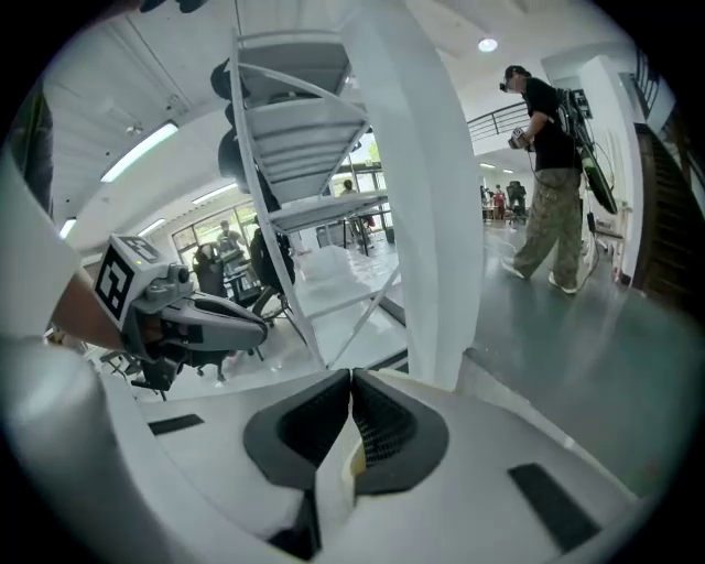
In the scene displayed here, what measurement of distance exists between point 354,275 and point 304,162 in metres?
0.907

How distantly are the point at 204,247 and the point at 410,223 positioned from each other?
5.075 feet

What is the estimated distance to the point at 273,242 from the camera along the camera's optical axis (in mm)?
532

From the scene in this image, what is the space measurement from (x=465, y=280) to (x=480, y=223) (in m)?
0.210

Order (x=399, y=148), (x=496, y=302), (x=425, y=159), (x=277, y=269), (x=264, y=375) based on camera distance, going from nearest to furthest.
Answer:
(x=425, y=159), (x=399, y=148), (x=277, y=269), (x=496, y=302), (x=264, y=375)

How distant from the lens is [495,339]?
2.170 ft

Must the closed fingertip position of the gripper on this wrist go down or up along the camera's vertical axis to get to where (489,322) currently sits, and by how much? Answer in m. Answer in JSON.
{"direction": "down", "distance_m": 0.169}

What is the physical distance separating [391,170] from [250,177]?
0.463m

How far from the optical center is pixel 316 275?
1.155m

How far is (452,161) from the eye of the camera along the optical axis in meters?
0.372

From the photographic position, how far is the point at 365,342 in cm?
107.7

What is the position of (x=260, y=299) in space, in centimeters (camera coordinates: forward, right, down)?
(116.7, -70.9, 11.9)

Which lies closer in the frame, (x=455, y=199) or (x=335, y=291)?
(x=455, y=199)

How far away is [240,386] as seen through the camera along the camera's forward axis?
3.521ft

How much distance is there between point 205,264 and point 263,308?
649mm

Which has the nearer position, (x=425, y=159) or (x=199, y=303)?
(x=199, y=303)

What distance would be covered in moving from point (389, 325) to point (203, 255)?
5.316 feet

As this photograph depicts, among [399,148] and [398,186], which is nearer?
[399,148]

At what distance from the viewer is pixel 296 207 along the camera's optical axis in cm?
53.2

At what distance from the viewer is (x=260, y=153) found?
71.6 cm

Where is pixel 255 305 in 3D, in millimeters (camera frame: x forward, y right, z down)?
(1152, -750, 170)

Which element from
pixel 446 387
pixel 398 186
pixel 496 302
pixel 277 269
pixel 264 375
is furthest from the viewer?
pixel 264 375

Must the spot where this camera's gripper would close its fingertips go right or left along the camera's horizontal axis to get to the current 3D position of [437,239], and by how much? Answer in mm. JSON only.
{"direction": "right", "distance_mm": 246}

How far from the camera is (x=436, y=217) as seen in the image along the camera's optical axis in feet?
1.340

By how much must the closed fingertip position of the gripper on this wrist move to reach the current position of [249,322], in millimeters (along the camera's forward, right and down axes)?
(49, -102, -12)

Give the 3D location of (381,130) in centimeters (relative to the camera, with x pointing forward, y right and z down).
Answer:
(42.6, 9.3, -50.2)

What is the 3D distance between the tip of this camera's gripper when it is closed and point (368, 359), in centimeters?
91.5
